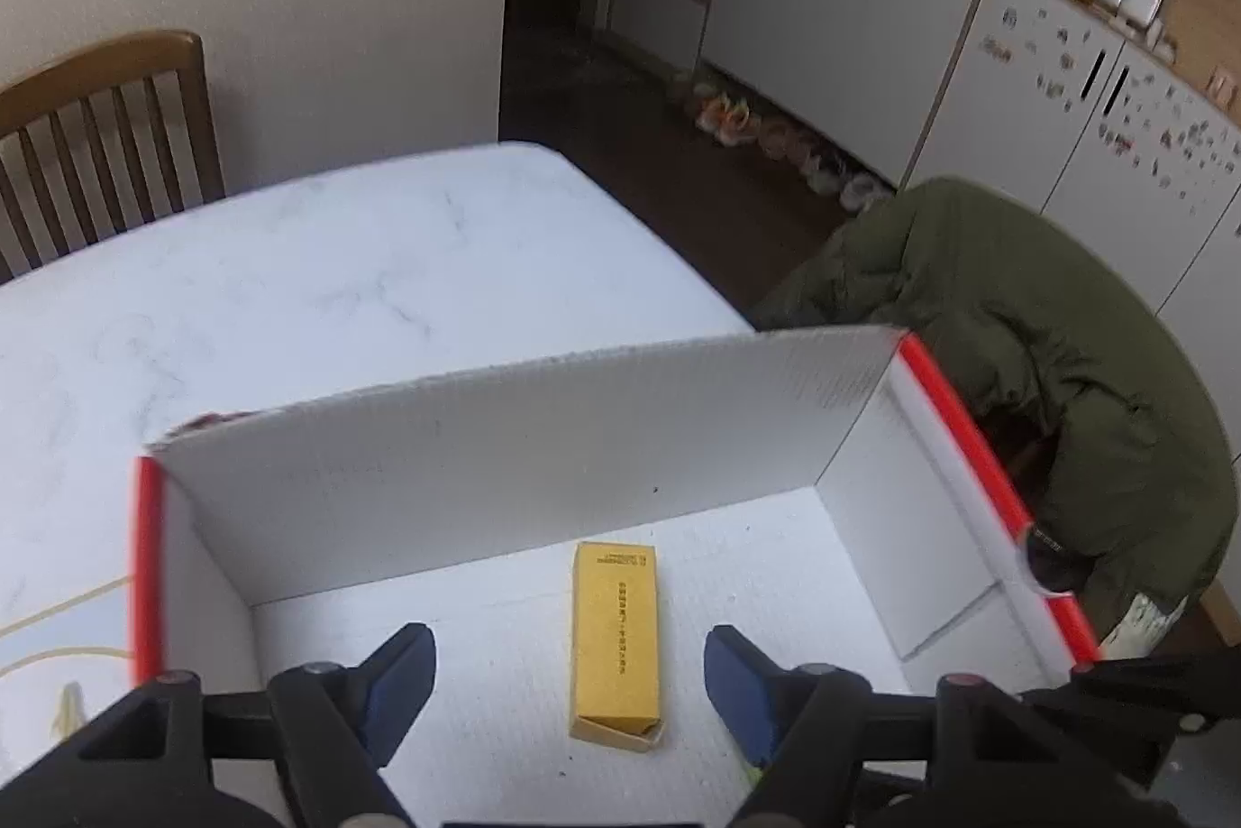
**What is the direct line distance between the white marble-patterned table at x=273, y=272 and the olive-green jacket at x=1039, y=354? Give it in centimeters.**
Best guess: 64.8 cm.

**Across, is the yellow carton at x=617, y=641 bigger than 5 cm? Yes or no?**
No.

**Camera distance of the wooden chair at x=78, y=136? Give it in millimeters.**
Estimated at 700 mm.

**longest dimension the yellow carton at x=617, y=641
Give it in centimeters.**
It comes to about 7.7 cm.

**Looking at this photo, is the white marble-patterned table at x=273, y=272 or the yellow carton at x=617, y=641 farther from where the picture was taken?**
It would be the white marble-patterned table.

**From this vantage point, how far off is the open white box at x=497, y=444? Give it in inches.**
Close to 9.0 in.

